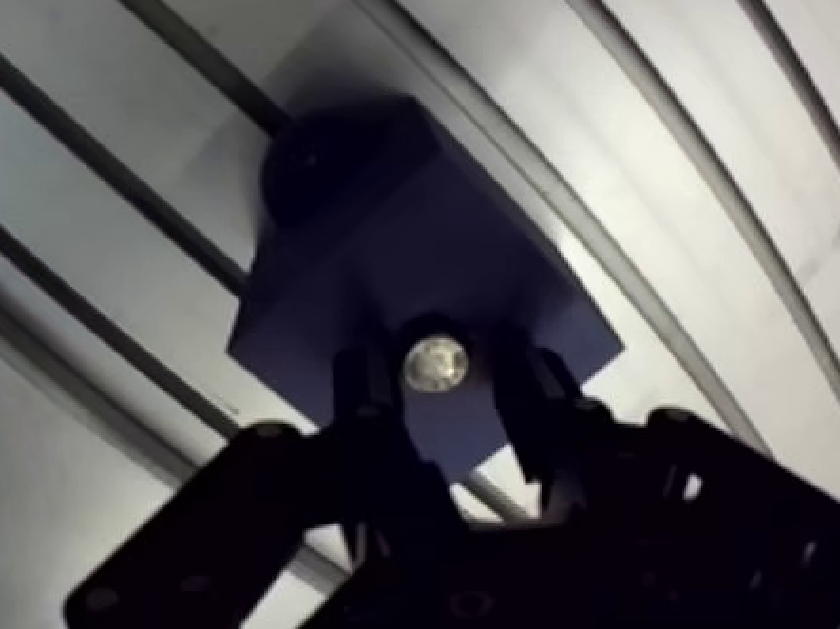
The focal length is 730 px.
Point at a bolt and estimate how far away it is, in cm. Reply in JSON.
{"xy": [434, 360], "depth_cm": 18.3}
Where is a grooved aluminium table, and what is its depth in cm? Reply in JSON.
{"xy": [692, 170], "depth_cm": 22.9}
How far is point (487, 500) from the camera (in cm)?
29.5
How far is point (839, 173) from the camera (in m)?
0.225
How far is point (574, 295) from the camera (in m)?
0.178
